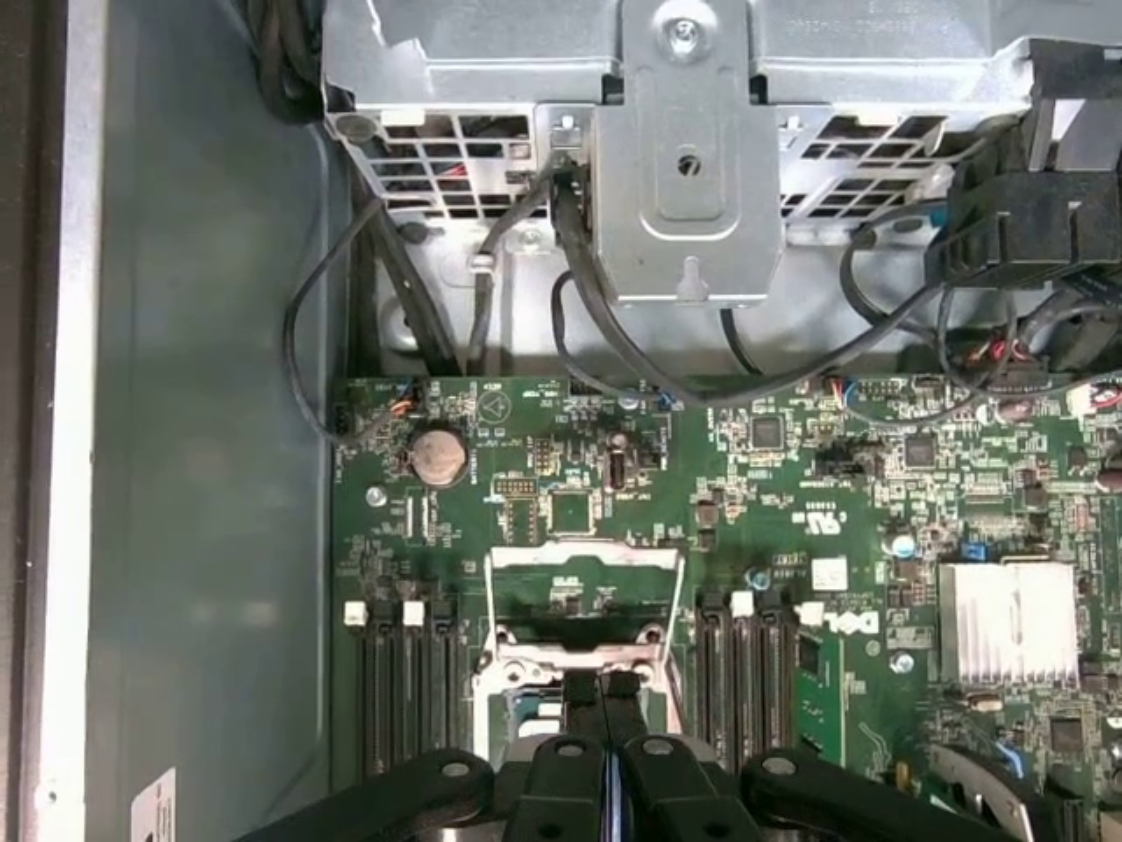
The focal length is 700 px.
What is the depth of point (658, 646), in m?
0.251
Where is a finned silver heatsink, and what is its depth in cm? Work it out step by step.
Pixel: (1007, 625)
Opposite edges: (942, 626), (1075, 621)
Span in pixels = √((1075 - 942)² + (626 - 621)²) = 133 px
True span ≈ 4.7 cm
Depth = focal length × true span / span in pixels = 700 × 4.7 / 133 = 24.7 cm
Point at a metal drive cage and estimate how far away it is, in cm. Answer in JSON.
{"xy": [684, 141], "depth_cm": 18.3}
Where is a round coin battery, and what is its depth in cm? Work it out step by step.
Pixel: (437, 460)
Opposite edges: (438, 428), (438, 488)
Span in pixels = 488 - 428 = 60 px
True span ≈ 2.2 cm
Depth = focal length × true span / span in pixels = 700 × 2.2 / 60 = 25.7 cm
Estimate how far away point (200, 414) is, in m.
0.167
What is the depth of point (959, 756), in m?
0.219
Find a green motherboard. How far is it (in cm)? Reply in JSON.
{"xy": [577, 474], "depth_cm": 26.0}
